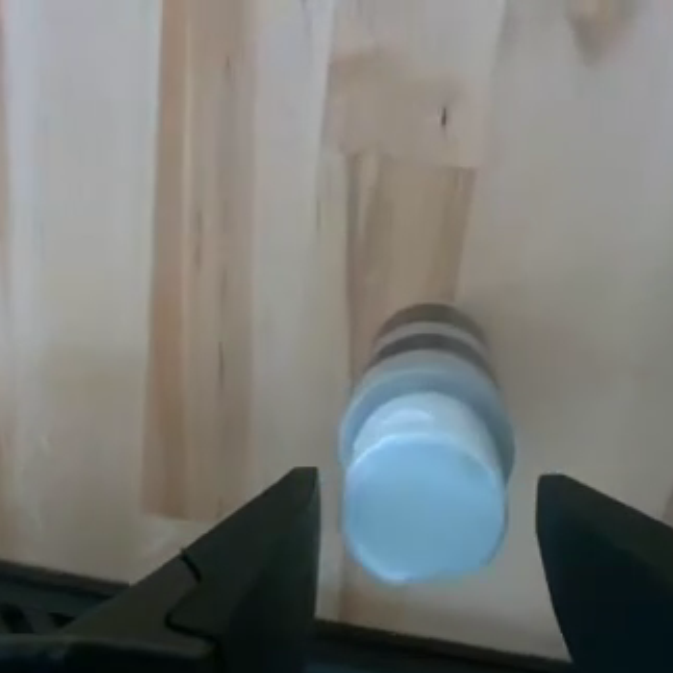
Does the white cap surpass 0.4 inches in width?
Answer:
Yep
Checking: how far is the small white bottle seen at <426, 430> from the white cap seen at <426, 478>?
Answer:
Approximately 0.3 inches
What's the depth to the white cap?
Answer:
Approximately 4.1 inches
